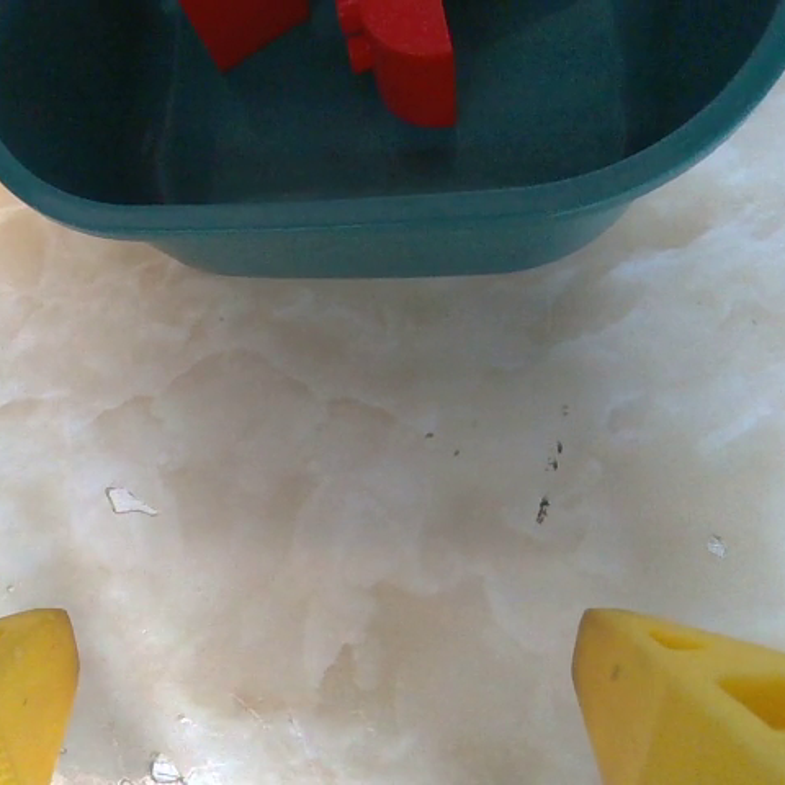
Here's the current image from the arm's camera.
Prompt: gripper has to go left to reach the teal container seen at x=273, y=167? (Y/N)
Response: Y

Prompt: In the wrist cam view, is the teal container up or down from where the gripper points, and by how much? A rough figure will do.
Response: up: 5 centimetres

